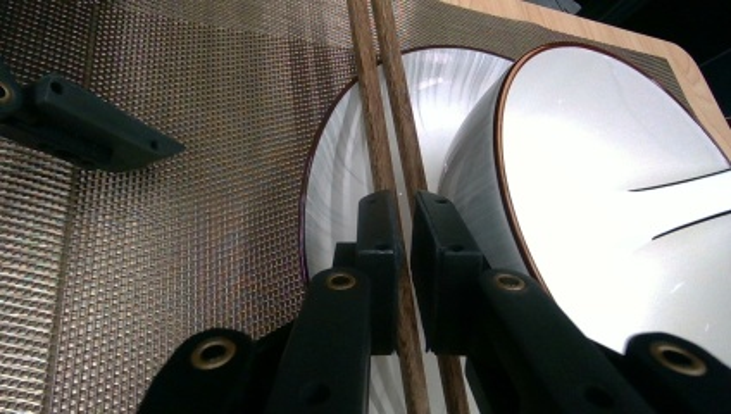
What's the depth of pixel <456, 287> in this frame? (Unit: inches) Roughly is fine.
3 in
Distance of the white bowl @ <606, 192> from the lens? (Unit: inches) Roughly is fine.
5 in
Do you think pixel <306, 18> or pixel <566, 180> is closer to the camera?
pixel <566, 180>
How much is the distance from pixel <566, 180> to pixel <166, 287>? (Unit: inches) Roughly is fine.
6 in
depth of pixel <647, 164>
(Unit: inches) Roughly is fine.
5 in
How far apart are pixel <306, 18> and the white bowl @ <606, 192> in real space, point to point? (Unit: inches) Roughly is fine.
6 in
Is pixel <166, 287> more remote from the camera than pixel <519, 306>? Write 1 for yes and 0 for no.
1
